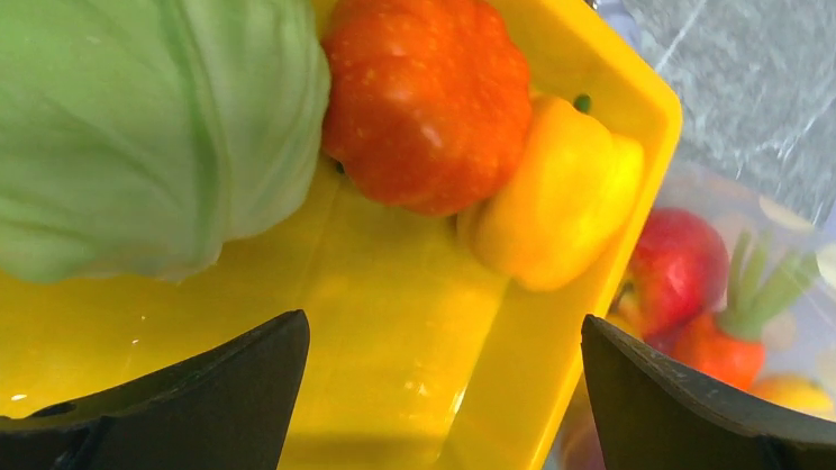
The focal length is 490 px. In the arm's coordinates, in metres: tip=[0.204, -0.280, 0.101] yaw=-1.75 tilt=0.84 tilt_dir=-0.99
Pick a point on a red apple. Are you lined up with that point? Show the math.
Red apple: pixel (674, 267)
Spot straight below the gripper: (328, 252)
Gap right in the picture ≈ 0.172 m
Gap up in the picture ≈ -0.026 m
Picture right, in the arm's axes = (cos(yaw), sin(yaw)) = (cos(-1.75), sin(-1.75)) = (-0.178, -0.984)
Picture up, in the arm's axes = (-sin(yaw), cos(yaw)) = (0.984, -0.178)
Move = gap right × picture right + gap up × picture up = 0.172 × (-0.178, -0.984) + (-0.026) × (0.984, -0.178) = (-0.056, -0.165) m
Target = tip + move = (0.204, -0.280) + (-0.056, -0.165) = (0.148, -0.445) m
Length of the move = √((-0.056)² + (-0.165)²) = 0.174 m
Lined up (within 0.02 m)? 0.174 ≥ 0.02, so no
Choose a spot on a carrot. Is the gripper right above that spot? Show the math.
Carrot: pixel (719, 344)
Spot straight below the gripper: (328, 252)
Gap right in the picture ≈ 0.168 m
Gap up in the picture ≈ -0.059 m
Picture right, in the arm's axes = (cos(yaw), sin(yaw)) = (cos(-1.75), sin(-1.75)) = (-0.178, -0.984)
Picture up, in the arm's axes = (-sin(yaw), cos(yaw)) = (0.984, -0.178)
Move = gap right × picture right + gap up × picture up = 0.168 × (-0.178, -0.984) + (-0.059) × (0.984, -0.178) = (-0.088, -0.155) m
Target = tip + move = (0.204, -0.280) + (-0.088, -0.155) = (0.116, -0.435) m
Length of the move = √((-0.088)² + (-0.155)²) = 0.178 m
Lined up (within 0.02 m)? 0.178 ≥ 0.02, so no
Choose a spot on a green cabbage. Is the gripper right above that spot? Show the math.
Green cabbage: pixel (135, 127)
Spot straight below the gripper: (328, 252)
Gap right in the picture ≈ -0.069 m
Gap up in the picture ≈ 0.060 m
Picture right, in the arm's axes = (cos(yaw), sin(yaw)) = (cos(-1.75), sin(-1.75)) = (-0.178, -0.984)
Picture up, in the arm's axes = (-sin(yaw), cos(yaw)) = (0.984, -0.178)
Move = gap right × picture right + gap up × picture up = -0.069 × (-0.178, -0.984) + 0.060 × (0.984, -0.178) = (0.071, 0.057) m
Target = tip + move = (0.204, -0.280) + (0.071, 0.057) = (0.275, -0.223) m
Length of the move = √(0.071² + 0.057²) = 0.091 m
Lined up (within 0.02 m)? 0.091 ≥ 0.02, so no
